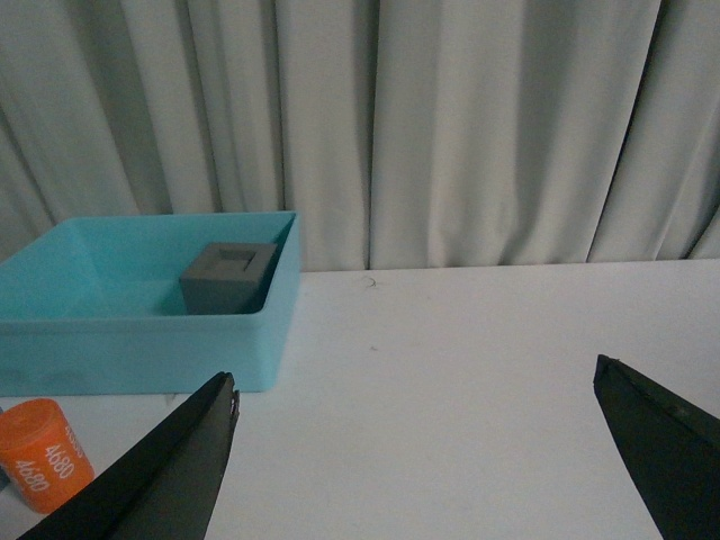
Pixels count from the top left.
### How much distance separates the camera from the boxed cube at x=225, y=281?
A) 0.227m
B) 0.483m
B

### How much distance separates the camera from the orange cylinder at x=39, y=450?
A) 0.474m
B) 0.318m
B

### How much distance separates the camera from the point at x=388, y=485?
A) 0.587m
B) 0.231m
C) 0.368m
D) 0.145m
C

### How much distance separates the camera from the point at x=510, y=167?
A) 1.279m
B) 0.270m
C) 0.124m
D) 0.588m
D

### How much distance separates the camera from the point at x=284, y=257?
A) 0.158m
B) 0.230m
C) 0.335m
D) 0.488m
D

